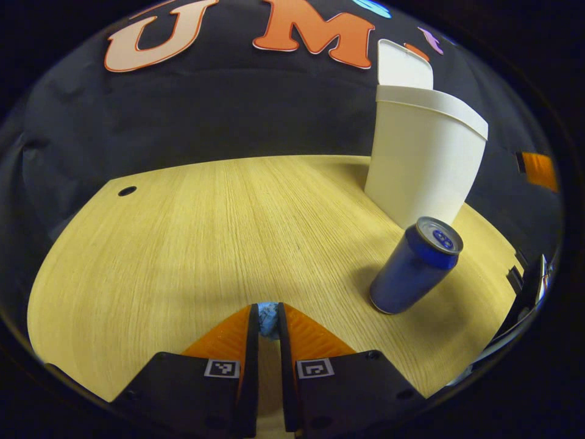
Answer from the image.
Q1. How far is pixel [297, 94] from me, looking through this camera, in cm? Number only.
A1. 43.9

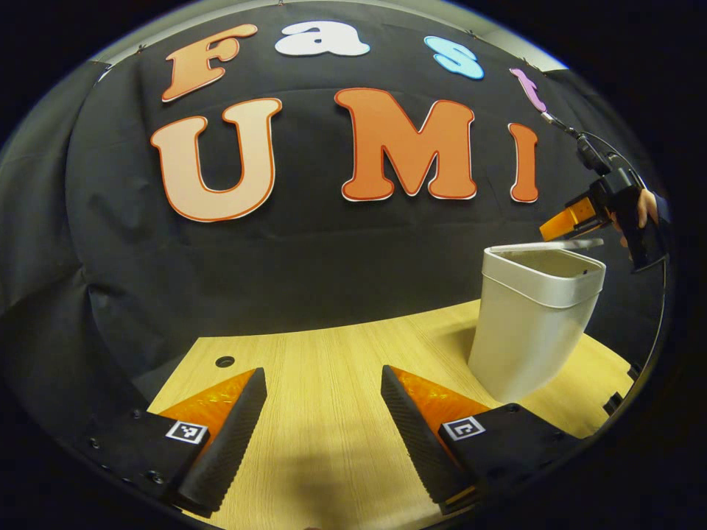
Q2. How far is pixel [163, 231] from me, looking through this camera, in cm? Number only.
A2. 40.1

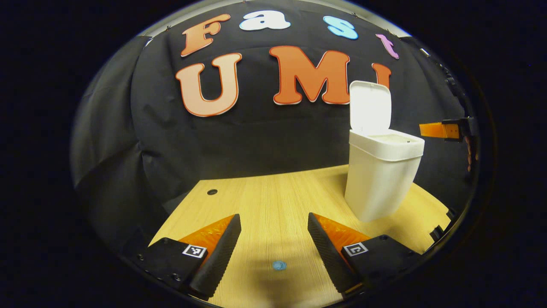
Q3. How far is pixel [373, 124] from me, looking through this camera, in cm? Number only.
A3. 42.8

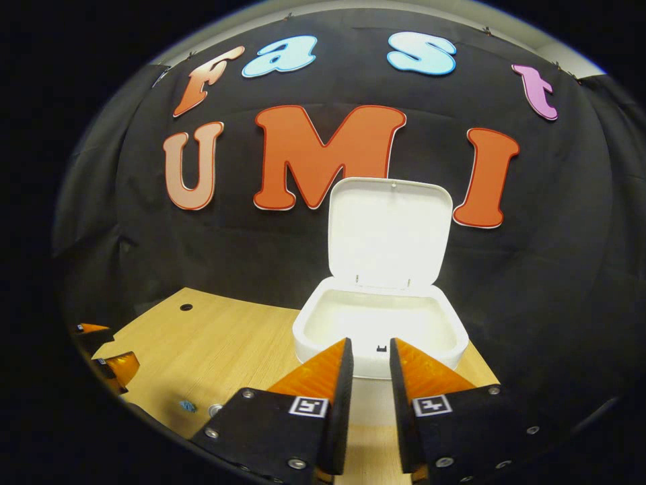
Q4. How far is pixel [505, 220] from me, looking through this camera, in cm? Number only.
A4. 42.0

